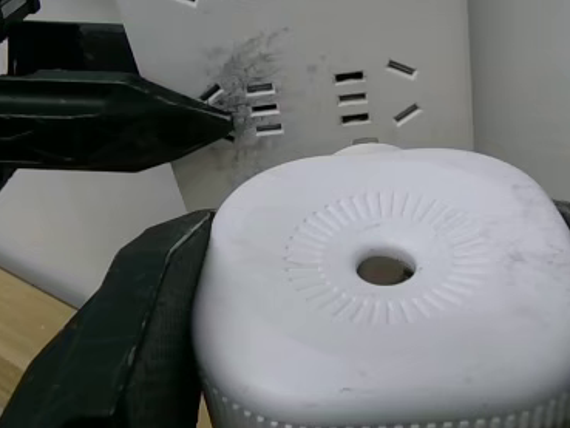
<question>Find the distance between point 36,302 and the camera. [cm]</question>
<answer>approx. 50.8 cm</answer>
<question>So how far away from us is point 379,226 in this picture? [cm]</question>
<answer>approx. 9.4 cm</answer>
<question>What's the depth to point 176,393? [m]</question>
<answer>approx. 0.077 m</answer>
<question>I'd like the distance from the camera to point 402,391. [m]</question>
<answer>approx. 0.068 m</answer>
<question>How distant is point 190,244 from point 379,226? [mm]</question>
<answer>approx. 29 mm</answer>
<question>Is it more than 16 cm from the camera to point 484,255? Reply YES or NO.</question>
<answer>NO</answer>
